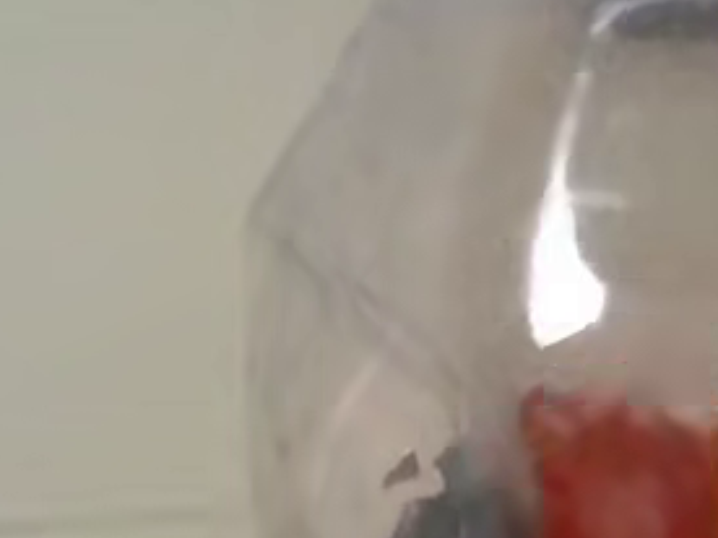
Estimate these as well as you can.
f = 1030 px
Need depth of the spot at pixel (300, 398) from the camera. I need it in centimetres. Say it as you would aloud. twenty-one centimetres
Please report the distance between the lens and the spot at pixel (329, 383). I need it in centimetres. Say it as you would aloud. twenty-one centimetres
What's the z-distance of the spot at pixel (334, 484) from the camera in centimetres? Say it as you would aloud. nineteen centimetres
Distance of the spot at pixel (339, 391) from camera < 10 centimetres? (yes/no) no
If I'm looking through this camera, how far away is the spot at pixel (167, 534) in centimetres? Say it as you would aloud. twenty centimetres
